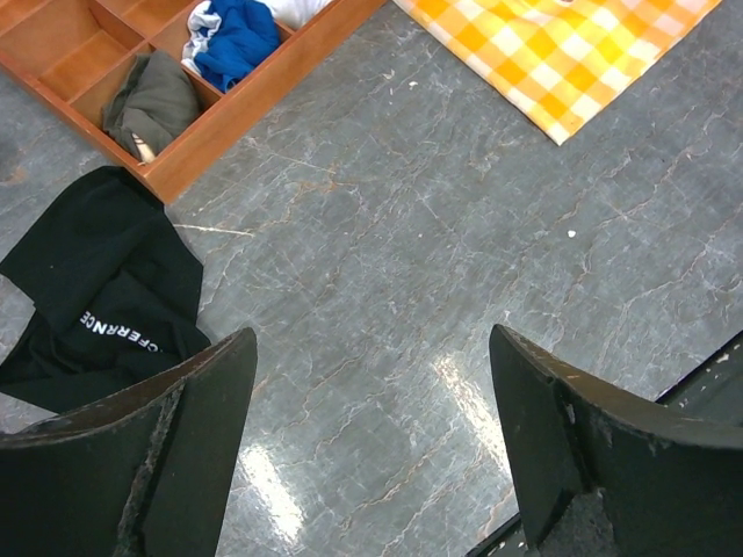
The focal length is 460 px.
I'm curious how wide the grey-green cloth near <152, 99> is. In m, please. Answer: 0.076 meters
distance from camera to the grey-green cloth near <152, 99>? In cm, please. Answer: 35.0 centimeters
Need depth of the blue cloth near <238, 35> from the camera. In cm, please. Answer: 36.8 centimeters
